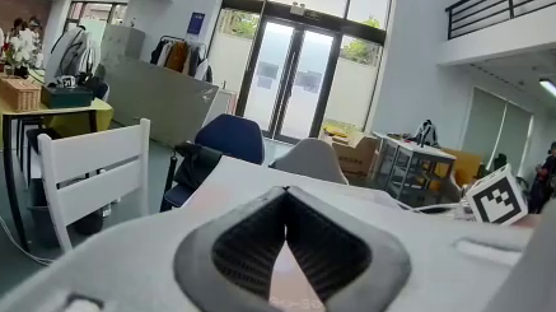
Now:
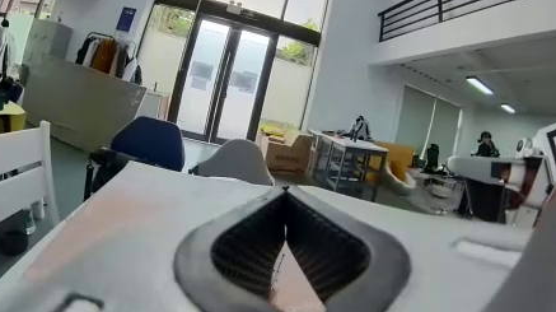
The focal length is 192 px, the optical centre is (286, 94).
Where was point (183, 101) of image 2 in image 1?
[250, 99]
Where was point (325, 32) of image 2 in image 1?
[389, 30]
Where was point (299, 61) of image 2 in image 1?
[361, 60]
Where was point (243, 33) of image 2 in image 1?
[307, 34]
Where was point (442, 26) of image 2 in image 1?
[511, 22]
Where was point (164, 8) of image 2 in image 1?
[228, 11]
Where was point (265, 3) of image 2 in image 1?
[327, 2]
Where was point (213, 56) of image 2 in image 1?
[278, 56]
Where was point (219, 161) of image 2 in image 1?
[294, 158]
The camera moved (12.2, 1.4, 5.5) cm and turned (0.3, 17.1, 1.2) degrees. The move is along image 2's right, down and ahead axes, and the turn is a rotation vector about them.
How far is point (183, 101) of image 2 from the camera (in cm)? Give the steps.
Match in image 1: (250, 99)
Lens distortion: too large to triangulate
Estimated depth ≈ 344.0 cm
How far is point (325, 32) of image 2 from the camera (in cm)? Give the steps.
Match in image 1: (389, 30)
Lens distortion: too large to triangulate
Estimated depth ≈ 392.0 cm
